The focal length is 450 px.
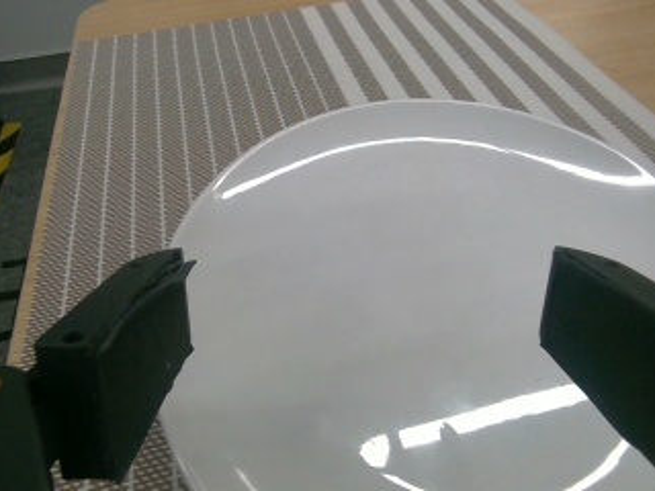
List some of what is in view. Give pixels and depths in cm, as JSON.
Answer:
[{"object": "plate", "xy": [416, 254], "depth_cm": 17.2}]

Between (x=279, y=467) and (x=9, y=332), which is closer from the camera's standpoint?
(x=279, y=467)

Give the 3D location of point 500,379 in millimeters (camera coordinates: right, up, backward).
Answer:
(55, -43, -142)

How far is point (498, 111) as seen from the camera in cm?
20.5

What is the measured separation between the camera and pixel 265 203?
0.587ft

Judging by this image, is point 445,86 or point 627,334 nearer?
point 627,334

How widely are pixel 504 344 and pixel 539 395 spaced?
0.73 inches

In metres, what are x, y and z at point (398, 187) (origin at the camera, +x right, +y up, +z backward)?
(0.030, 0.025, -0.193)

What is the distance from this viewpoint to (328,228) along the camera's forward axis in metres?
0.179

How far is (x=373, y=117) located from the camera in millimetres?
206

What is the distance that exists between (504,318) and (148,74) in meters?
0.238

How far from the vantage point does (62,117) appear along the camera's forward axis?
0.239 m

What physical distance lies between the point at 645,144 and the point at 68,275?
0.269 m

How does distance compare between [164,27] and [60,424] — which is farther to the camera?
[164,27]

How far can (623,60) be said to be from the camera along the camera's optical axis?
266 mm

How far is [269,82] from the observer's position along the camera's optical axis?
255mm

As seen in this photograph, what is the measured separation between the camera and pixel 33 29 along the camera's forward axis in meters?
1.211

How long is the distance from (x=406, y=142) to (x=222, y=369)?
129 millimetres
